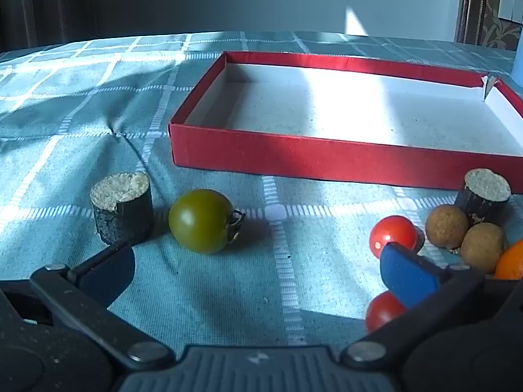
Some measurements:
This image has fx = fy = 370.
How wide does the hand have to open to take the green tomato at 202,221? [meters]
0.035 meters
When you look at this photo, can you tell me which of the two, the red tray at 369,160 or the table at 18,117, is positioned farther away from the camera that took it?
The table
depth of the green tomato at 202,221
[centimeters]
18.1 centimeters
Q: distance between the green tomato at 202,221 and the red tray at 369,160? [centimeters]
11.9 centimeters
